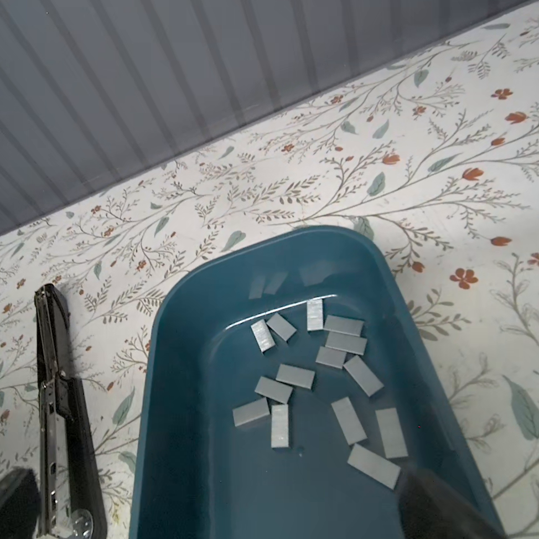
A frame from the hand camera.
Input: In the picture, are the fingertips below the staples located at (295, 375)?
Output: Yes.
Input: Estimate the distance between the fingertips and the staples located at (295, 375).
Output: The staples located at (295, 375) is 183 millimeters away.
